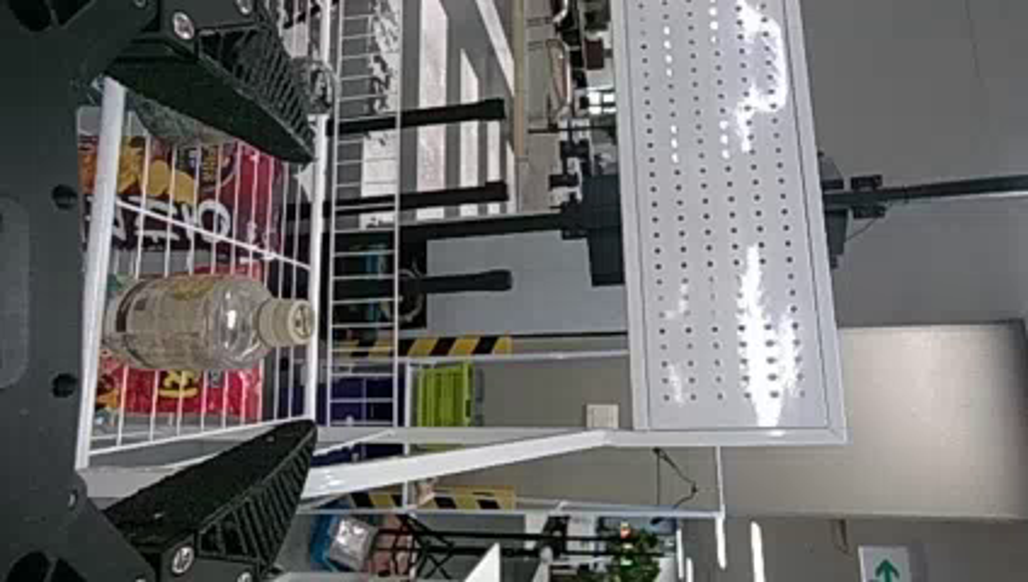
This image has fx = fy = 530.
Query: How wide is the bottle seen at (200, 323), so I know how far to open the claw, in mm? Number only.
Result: 60
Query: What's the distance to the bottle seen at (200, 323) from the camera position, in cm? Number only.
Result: 31.9
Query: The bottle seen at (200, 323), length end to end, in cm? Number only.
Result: 12.9
